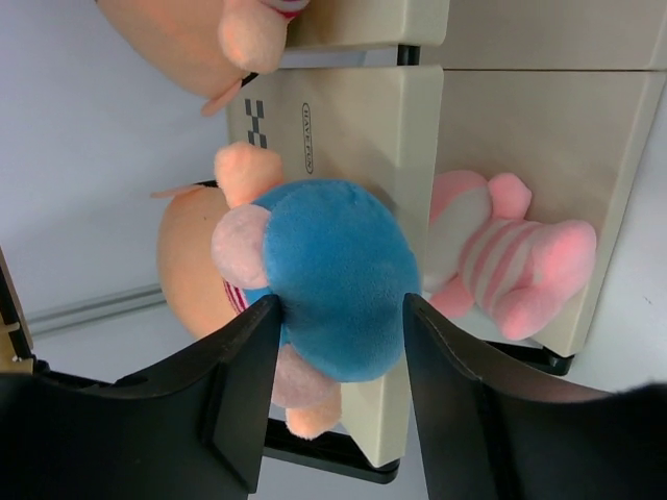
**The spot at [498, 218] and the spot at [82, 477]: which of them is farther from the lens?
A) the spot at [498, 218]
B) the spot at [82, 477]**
A) the spot at [498, 218]

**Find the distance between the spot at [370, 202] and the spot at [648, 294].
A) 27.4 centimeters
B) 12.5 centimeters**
A) 27.4 centimeters

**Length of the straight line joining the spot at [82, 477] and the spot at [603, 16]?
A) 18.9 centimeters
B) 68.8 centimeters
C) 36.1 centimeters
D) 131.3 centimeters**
C) 36.1 centimeters

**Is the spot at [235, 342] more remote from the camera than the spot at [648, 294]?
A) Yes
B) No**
B) No

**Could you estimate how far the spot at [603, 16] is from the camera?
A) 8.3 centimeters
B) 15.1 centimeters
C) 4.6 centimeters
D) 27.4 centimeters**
D) 27.4 centimeters

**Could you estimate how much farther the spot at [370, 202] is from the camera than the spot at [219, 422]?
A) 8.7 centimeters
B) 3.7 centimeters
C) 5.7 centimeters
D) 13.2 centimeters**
A) 8.7 centimeters

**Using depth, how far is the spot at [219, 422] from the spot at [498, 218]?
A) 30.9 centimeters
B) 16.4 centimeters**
A) 30.9 centimeters

